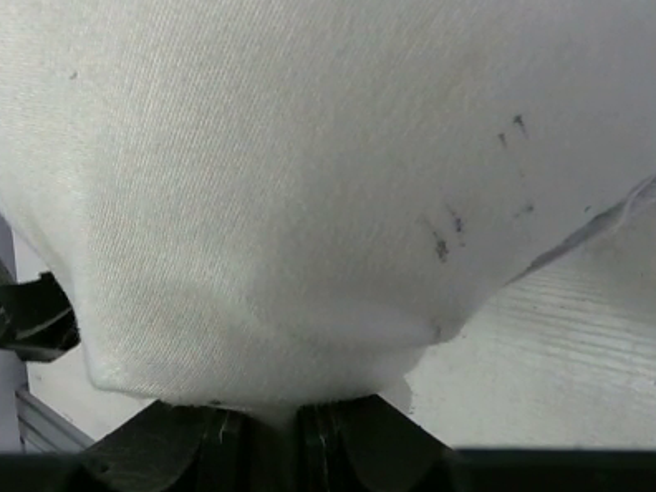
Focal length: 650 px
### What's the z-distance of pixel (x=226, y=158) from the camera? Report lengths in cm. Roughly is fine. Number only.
10

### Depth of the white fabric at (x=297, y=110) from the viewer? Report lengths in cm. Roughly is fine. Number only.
10

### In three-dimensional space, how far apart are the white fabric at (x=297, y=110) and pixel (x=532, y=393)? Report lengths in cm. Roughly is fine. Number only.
22

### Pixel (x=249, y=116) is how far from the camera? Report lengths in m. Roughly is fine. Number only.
0.10

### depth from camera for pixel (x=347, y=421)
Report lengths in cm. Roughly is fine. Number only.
9

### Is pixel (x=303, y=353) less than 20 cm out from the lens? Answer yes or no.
yes

